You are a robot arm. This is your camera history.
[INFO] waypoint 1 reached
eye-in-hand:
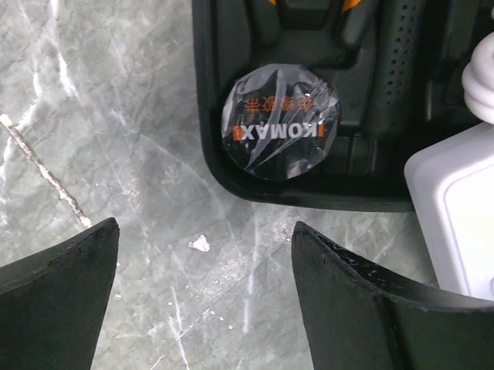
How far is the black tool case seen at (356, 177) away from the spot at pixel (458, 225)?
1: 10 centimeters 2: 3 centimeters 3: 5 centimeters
3
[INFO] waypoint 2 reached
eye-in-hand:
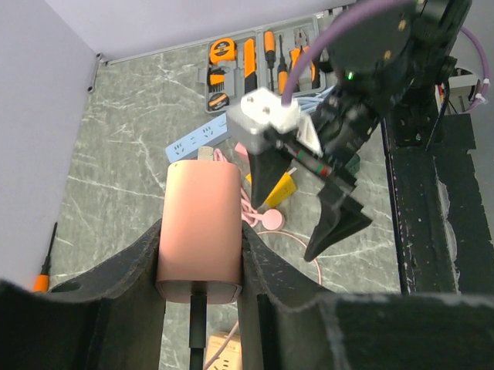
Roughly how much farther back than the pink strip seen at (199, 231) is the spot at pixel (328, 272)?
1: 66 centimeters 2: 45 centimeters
2
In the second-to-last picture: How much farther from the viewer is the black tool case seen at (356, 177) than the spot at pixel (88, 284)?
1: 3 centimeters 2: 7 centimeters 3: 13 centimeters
2
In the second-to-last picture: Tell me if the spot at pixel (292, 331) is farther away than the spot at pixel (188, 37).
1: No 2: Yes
2
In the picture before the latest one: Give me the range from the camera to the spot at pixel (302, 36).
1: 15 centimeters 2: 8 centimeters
1
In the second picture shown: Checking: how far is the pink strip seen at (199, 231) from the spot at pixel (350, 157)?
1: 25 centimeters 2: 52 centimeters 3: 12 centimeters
1
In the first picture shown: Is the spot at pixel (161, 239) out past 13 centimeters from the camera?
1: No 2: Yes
2
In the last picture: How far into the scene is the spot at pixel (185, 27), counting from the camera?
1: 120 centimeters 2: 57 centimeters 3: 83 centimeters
3
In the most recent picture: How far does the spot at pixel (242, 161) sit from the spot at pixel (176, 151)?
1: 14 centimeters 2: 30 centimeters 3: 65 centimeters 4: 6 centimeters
1
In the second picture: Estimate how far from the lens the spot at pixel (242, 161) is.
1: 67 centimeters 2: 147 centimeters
1
